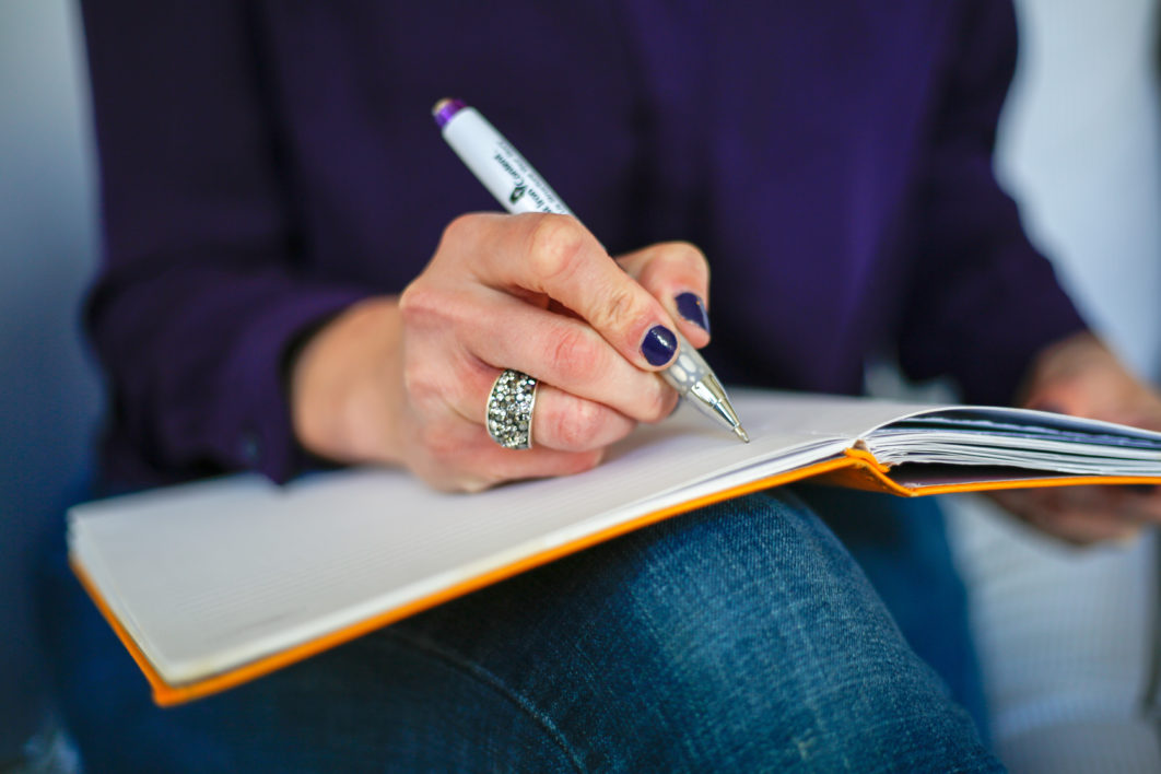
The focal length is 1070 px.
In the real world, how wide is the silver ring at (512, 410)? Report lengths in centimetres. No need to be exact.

about 1 centimetre

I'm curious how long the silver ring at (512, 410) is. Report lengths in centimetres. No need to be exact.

about 2 centimetres

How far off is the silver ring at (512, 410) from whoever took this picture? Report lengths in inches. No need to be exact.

about 11 inches

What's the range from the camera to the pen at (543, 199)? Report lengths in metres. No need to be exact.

about 0.30 metres

